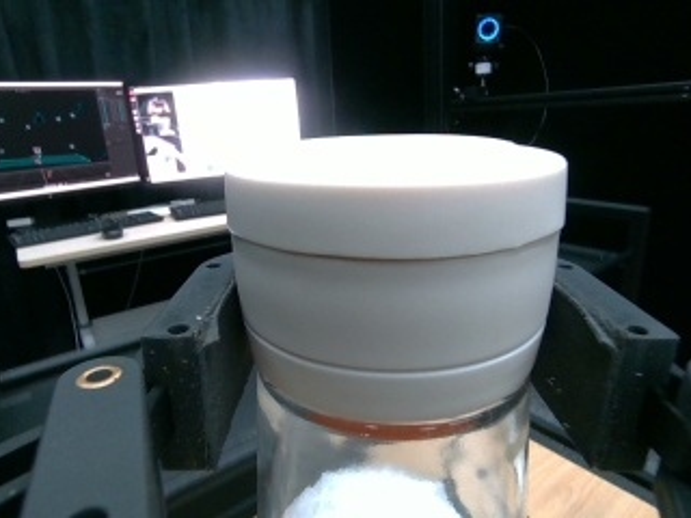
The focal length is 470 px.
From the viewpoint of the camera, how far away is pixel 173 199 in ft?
6.58

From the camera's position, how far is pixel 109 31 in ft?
6.43

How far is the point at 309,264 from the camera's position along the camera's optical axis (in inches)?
2.56

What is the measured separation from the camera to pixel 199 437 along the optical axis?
0.245ft

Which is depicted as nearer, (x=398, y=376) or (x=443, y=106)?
(x=398, y=376)

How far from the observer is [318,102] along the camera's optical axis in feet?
7.92

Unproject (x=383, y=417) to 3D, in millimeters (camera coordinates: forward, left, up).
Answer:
(70, -6, -24)

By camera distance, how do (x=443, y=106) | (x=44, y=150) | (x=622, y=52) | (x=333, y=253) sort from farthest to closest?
(x=44, y=150)
(x=443, y=106)
(x=622, y=52)
(x=333, y=253)

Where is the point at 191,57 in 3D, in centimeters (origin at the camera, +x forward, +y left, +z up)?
(211.1, 70.1, 91.7)

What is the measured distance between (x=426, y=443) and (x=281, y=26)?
2.52m

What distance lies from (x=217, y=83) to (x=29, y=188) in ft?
2.70

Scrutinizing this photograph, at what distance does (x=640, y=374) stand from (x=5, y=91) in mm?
2069

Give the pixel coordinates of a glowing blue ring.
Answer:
(489, 29)

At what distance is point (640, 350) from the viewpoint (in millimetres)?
70

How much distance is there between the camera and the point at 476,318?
6.6 cm

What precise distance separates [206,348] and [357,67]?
147.2 centimetres

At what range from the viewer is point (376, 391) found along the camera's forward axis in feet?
0.23

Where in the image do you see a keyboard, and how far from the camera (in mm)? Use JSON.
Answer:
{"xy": [57, 229], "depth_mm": 1458}

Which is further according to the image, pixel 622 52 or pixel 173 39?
pixel 173 39
